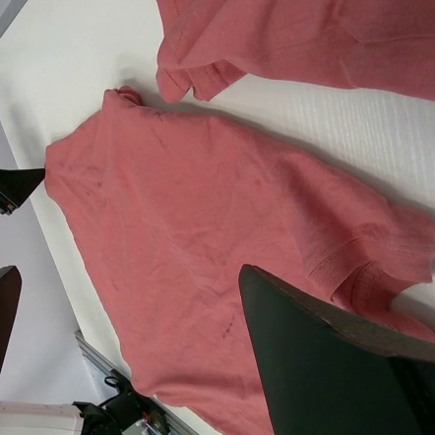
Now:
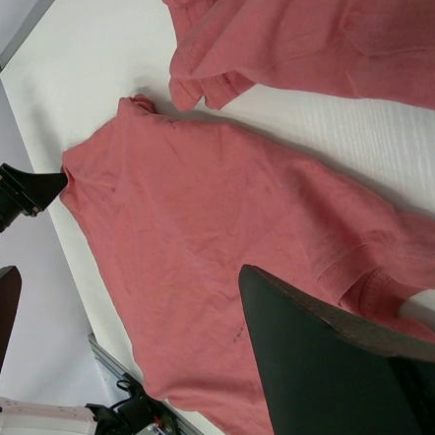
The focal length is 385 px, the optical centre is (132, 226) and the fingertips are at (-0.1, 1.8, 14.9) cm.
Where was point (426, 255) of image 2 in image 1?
[419, 248]
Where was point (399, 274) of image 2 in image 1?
[391, 267]
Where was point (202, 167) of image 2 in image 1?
[190, 161]
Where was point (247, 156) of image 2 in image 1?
[237, 149]
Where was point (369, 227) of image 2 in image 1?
[362, 221]
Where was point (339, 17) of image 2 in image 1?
[333, 3]
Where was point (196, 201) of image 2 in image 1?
[184, 195]
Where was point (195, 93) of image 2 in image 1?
[183, 84]
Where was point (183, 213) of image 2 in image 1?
[171, 207]
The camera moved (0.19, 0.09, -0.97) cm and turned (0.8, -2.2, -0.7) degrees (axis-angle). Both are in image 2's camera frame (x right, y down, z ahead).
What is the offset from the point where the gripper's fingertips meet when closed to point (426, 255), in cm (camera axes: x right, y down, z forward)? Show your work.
In image 1: (419, 248)
Lens distortion: small
Without the rotation = (419, 248) rotated by (-0.8, 2.2, 0.7) degrees = (443, 258)
Disparity in x = 443 - 426 = 17 px
Pixels from centre = 443 - 132 = 311 px
Depth = (focal length * move right - pixels from centre * move ahead) / disparity = (385 * 0.19 - 311 * (-0.97)) / 17 = (73.15 - (-301.67)) / 17 = 374.82 / 17 = 22.0 cm
Right of the camera ~ 17.0 cm
Down from the camera ~ 1.7 cm
Offset = (right, down, depth) - fingertips = (17.0, 1.7, 22.0) - (-0.1, 1.8, 14.9) = (17.1, -0.1, 7.1) cm
Would the fingertips close on that exact spot? no
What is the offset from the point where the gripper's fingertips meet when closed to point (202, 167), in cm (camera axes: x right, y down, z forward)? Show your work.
In image 1: (190, 161)
Lens distortion: small
Without the rotation = (190, 161) rotated by (-0.8, 2.2, 0.7) degrees = (206, 167)
Disparity in x = 206 - 202 = 4 px, too small to triangulate
Estimated depth ~ 35.0 cm
Right of the camera = (x - centre x) * depth / focal length = (202 - 132) * 35.0 / 385 = 6.4 cm
Down from the camera = (y - centre y) * depth / focal length = (167 - 226) * 35.0 / 385 = -5.4 cm
Offset = (right, down, depth) - fingertips = (6.4, -5.4, 35.0) - (-0.1, 1.8, 14.9) = (6.5, -7.2, 20.1) cm
Would the fingertips close on that exact spot? no
